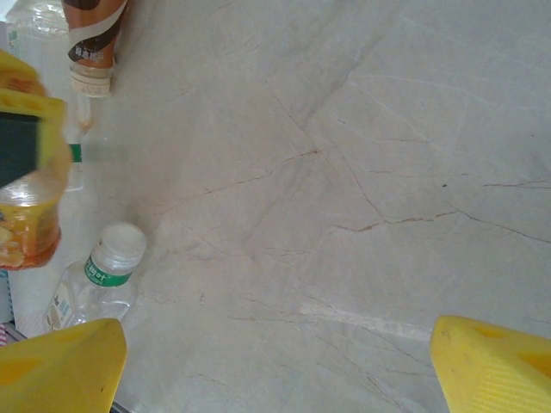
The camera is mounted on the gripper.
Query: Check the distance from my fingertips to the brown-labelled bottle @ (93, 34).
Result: 29.3 cm.
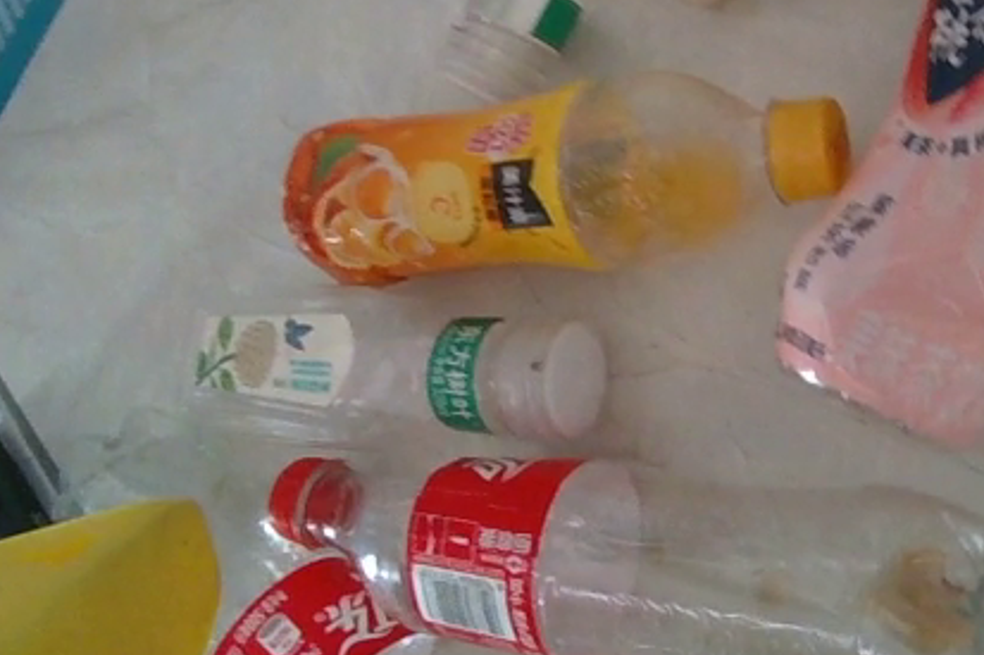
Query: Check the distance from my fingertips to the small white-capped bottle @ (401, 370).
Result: 23.1 cm.
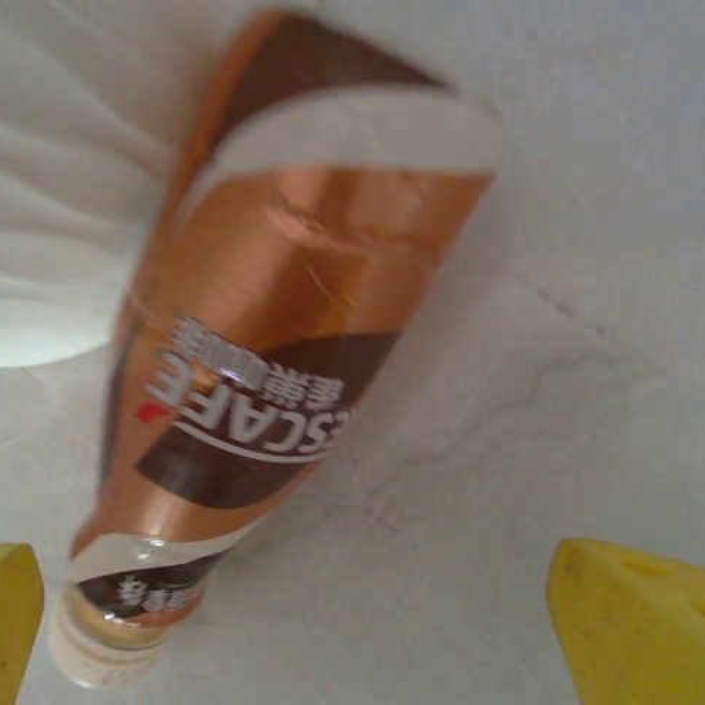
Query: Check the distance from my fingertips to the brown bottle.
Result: 3.9 cm.
